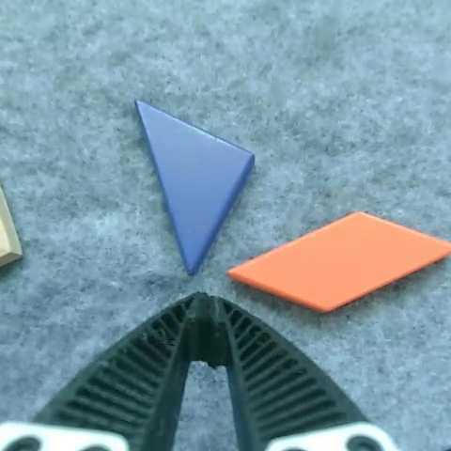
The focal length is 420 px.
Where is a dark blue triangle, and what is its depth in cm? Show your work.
Pixel: (197, 178)
Edges: (161, 188), (254, 159)
Size in pixels = sqrt((254 - 161)^2 + (188 - 159)^2) = 97 px
Actual size: about 3.3 cm
Depth = focal length * actual size / size in pixels = 420 * 3.3 / 97 = 14.3 cm
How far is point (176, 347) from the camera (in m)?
0.10
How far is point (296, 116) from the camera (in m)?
0.15
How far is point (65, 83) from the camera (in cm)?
16.1
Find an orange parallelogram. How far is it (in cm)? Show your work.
Pixel: (342, 259)
Edges: (327, 225), (360, 297)
Size in pixels = sqrt((360 - 327)^2 + (297 - 225)^2) = 79 px
Actual size: about 2.5 cm
Depth = focal length * actual size / size in pixels = 420 * 2.5 / 79 = 13.3 cm
